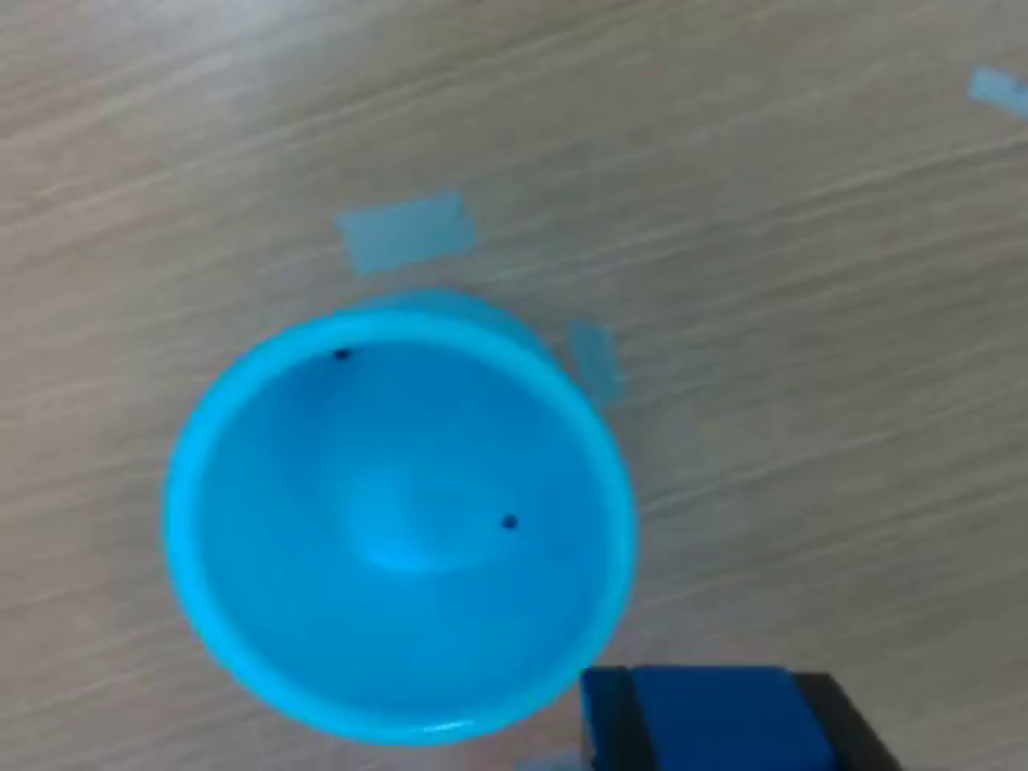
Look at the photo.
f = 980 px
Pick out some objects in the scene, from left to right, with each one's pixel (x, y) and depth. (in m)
1. blue tape piece: [392, 236], 0.263 m
2. blue plastic cup: [400, 519], 0.280 m
3. blue tape piece: [591, 346], 0.272 m
4. blue tape piece: [998, 87], 0.252 m

